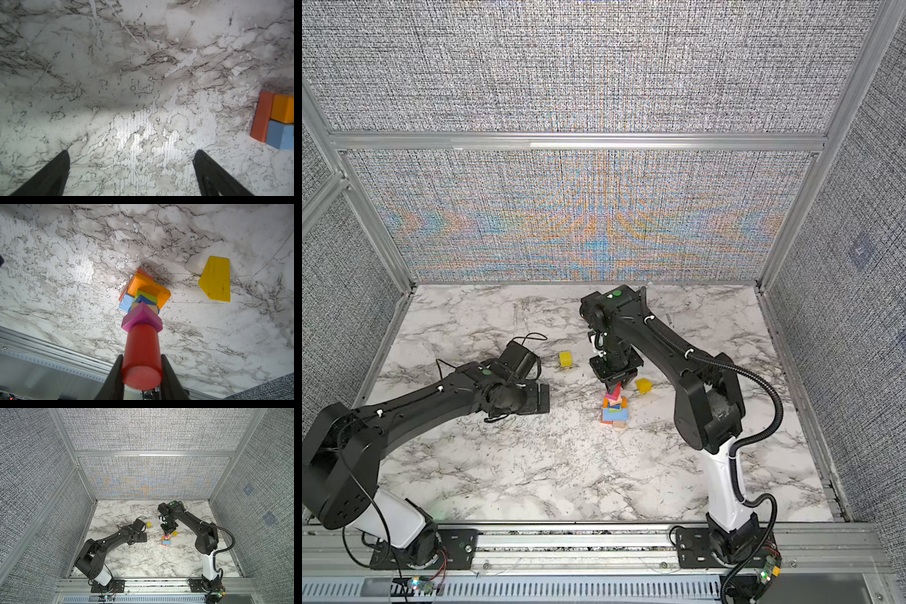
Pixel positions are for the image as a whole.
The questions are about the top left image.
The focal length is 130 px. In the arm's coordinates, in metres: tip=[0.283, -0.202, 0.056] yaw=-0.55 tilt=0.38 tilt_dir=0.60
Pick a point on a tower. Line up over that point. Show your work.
Tower: at (279, 120)
Spot straight below the gripper: (121, 127)
Gap right in the image ≈ 0.181 m
Gap up in the image ≈ 0.008 m
Image right, in the arm's axes = (cos(yaw), sin(yaw)) = (cos(-0.55), sin(-0.55)) = (0.853, -0.523)
Image up, in the arm's axes = (-sin(yaw), cos(yaw)) = (0.523, 0.853)
Move = gap right × image right + gap up × image up = 0.181 × (0.853, -0.523) + 0.008 × (0.523, 0.853) = (0.159, -0.088) m
Target = tip + move = (0.283, -0.202) + (0.159, -0.088) = (0.442, -0.290) m
Distance to move = √(0.159² + (-0.088)²) = 0.182 m
Lined up before the move (within 0.02 m)? 0.182 ≥ 0.02, so no
